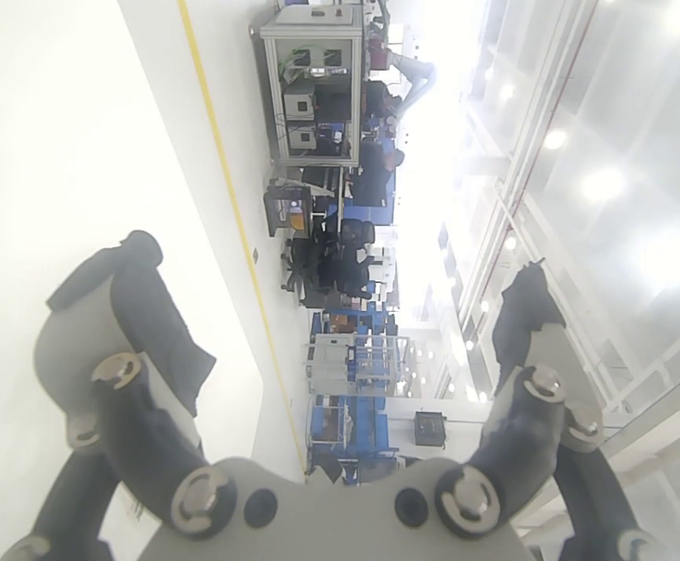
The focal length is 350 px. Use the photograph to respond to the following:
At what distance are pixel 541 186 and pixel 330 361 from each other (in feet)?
16.712

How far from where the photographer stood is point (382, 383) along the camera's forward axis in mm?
7013

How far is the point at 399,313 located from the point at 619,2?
20.200ft

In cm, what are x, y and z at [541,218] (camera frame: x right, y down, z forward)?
(366.9, -116.1, 623.2)

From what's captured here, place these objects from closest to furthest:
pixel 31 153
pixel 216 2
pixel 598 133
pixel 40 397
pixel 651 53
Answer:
pixel 31 153, pixel 40 397, pixel 216 2, pixel 651 53, pixel 598 133

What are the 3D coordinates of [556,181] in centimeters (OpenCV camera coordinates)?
(377.9, -175.5, 593.2)

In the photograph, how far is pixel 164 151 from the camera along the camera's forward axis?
47.4cm

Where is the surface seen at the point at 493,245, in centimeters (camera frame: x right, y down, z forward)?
(320.7, -76.0, 718.4)

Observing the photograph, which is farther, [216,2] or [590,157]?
[590,157]

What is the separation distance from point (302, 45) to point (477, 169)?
17.295 ft

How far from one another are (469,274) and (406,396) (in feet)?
9.894

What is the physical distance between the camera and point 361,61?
9.603ft

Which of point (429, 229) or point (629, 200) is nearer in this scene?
point (629, 200)

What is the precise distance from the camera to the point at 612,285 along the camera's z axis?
16.344ft

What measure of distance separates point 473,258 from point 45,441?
8136 millimetres

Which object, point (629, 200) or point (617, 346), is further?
point (617, 346)

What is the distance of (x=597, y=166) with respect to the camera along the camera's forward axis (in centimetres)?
507.8

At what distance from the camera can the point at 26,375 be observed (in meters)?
0.299

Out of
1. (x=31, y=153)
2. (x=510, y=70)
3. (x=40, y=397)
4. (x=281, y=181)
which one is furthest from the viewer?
(x=510, y=70)

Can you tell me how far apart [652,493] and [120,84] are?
7694 mm

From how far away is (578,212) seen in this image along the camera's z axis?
5.450 meters

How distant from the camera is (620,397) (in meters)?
5.100

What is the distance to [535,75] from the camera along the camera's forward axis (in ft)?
19.316
